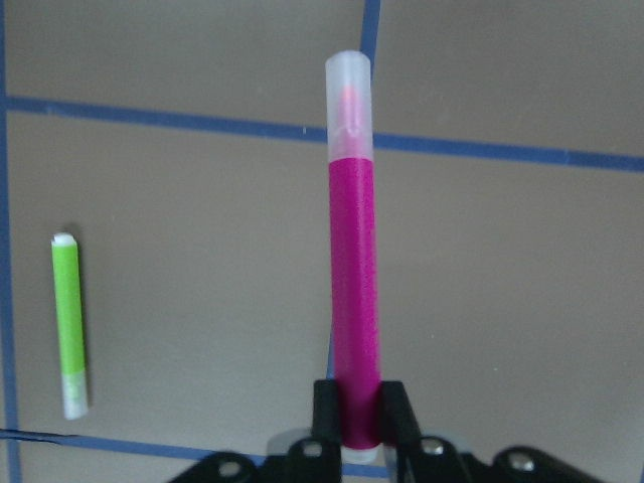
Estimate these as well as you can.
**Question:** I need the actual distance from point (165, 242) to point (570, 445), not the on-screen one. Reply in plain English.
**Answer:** Best guess: 0.325 m.

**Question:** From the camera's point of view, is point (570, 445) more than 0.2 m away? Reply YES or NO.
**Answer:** YES

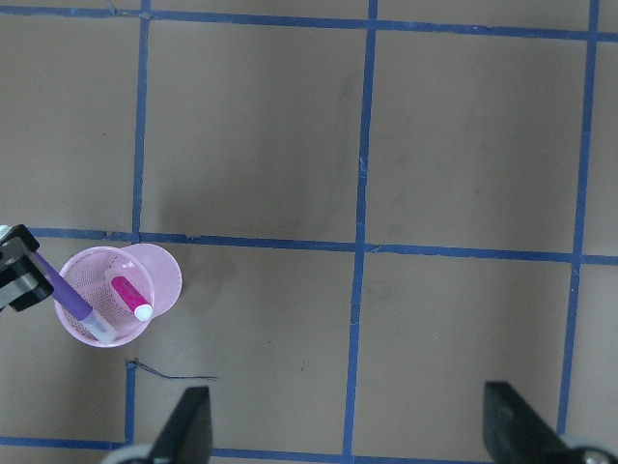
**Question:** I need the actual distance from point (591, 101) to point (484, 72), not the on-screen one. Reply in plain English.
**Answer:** Best guess: 0.121 m.

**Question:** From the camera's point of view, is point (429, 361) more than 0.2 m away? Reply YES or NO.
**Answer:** YES

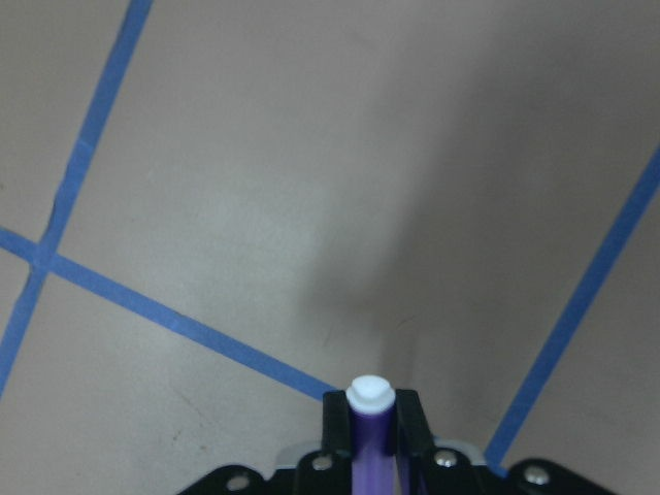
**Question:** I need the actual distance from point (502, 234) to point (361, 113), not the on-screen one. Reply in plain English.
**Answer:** Best guess: 0.086 m.

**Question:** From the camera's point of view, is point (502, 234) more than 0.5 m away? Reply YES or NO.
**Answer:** NO

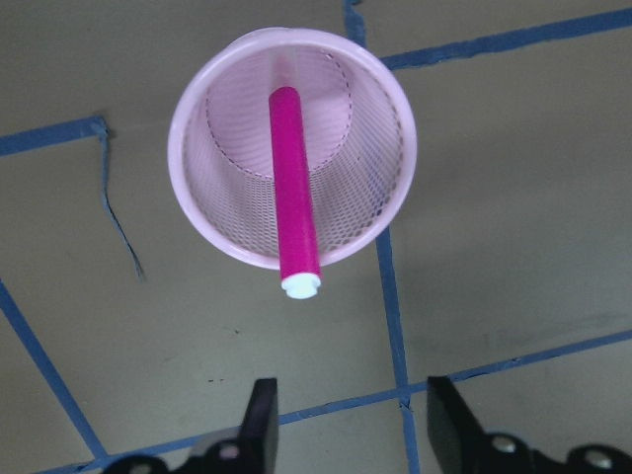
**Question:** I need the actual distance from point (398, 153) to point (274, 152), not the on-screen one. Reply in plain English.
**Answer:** Best guess: 0.055 m.

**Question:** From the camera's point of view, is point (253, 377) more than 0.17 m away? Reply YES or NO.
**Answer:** YES

